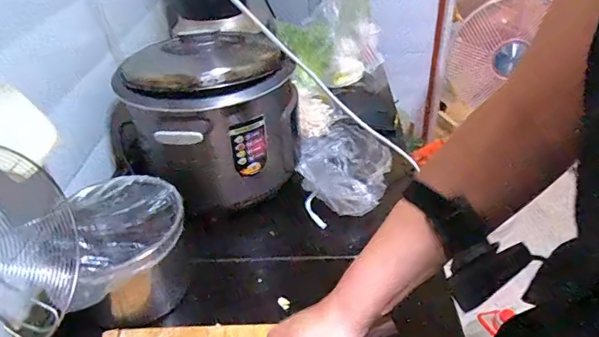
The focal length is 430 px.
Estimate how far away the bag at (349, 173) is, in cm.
73.8
